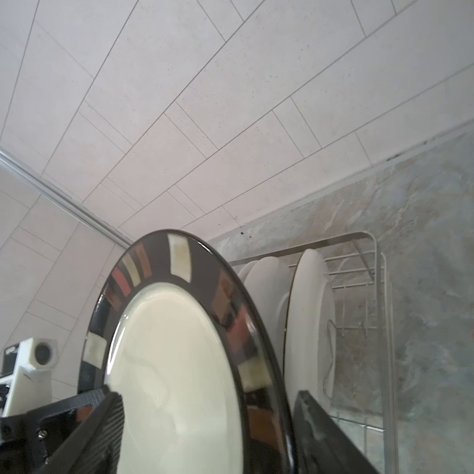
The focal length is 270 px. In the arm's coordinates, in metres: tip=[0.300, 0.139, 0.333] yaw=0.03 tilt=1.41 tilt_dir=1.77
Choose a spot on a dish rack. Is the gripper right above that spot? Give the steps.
Dish rack: at (363, 400)
Going straight down, the gripper lands at: (248, 424)
Offset right in the picture ≈ -0.033 m, ignoring height (the point only appears right of the landing spot because of the viewpoint)
Offset up in the picture ≈ 0.107 m
Picture right, in the arm's axes = (cos(yaw), sin(yaw)) = (cos(0.03), sin(0.03)) = (1.000, 0.030)
Picture up, in the arm's axes = (-sin(yaw), cos(yaw)) = (-0.030, 1.000)
Move = offset right × picture right + offset up × picture up = -0.033 × (1.000, 0.030) + 0.107 × (-0.030, 1.000) = (-0.036, 0.106) m
Goal = tip + move = (0.300, 0.139) + (-0.036, 0.106) = (0.264, 0.245) m
Length of the move = √((-0.036)² + 0.106²) = 0.112 m
Lined up (within 0.02 m)? 0.112 ≥ 0.02, so no
